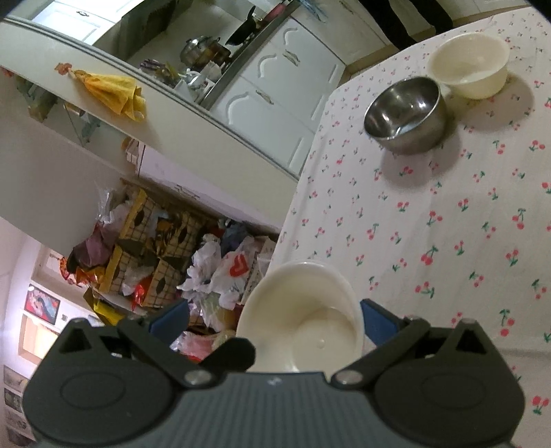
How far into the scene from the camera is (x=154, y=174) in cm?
103.0

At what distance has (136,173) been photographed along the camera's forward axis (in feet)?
3.897

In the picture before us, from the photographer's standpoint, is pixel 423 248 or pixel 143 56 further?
pixel 143 56

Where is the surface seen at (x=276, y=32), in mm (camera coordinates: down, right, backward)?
(-1305, -7, -1206)

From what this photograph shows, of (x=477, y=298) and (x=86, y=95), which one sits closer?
(x=477, y=298)

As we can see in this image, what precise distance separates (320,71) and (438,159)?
1.578 metres

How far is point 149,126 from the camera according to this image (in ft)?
2.296

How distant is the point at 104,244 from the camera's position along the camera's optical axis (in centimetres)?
105.2

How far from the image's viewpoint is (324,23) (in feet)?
4.001

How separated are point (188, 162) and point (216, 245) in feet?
1.478

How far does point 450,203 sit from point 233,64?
1326mm

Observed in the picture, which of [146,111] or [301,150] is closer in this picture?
[146,111]

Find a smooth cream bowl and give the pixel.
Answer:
(303,320)

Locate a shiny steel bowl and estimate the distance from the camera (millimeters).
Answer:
(406,113), 228 millimeters

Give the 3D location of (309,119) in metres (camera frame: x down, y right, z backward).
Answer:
(-0.704, 0.186, -1.352)

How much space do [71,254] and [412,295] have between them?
1.468 meters

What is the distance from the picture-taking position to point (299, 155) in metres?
1.313

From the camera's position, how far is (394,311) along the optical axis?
17.3cm

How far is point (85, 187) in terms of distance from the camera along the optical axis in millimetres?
1093
